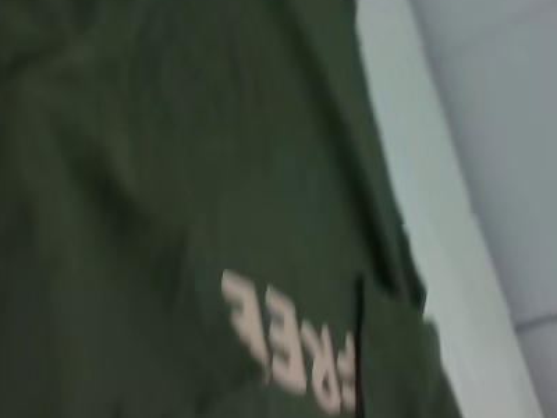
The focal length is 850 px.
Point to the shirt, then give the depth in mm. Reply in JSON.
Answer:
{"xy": [159, 145], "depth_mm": 414}

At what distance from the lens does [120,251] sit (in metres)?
0.35

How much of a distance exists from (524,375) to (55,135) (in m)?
0.74

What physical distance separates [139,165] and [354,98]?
0.37m

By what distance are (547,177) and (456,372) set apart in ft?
1.27

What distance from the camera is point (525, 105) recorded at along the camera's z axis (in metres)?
1.05

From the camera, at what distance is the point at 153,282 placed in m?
0.36

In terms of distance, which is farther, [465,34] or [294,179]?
[465,34]

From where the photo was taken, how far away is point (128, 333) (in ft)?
1.09

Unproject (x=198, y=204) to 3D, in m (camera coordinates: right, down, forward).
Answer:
(-0.040, -0.002, 0.427)

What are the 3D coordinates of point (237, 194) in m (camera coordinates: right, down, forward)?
(-0.023, -0.008, 0.469)

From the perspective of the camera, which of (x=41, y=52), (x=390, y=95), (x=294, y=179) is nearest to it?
(x=41, y=52)

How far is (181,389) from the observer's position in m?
0.35

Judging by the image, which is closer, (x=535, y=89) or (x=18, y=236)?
(x=18, y=236)

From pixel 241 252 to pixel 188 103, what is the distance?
8.6 cm

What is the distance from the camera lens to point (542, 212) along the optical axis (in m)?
1.00

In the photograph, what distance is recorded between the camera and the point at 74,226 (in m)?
0.31

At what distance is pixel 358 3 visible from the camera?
0.88m
